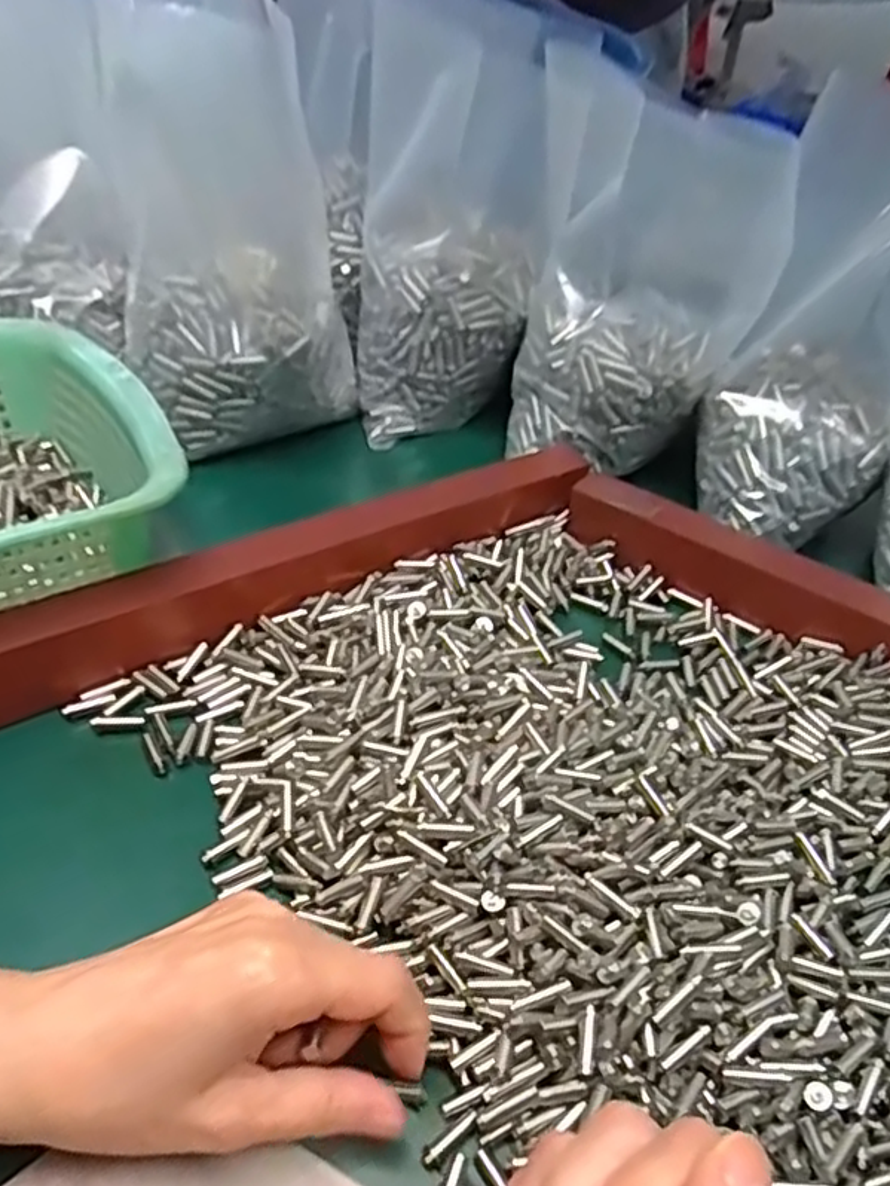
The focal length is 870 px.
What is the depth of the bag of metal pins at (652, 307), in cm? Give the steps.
Edges: (743, 120), (592, 464)
Physical size ≈ 21.4 cm
Size in the image = sqrt((743 - 592)^2 + (464 - 120)^2) = 376 px
Distance from the camera = focal length * physical size / size in the image = 870 * 21.4 / 376 = 49.5 cm
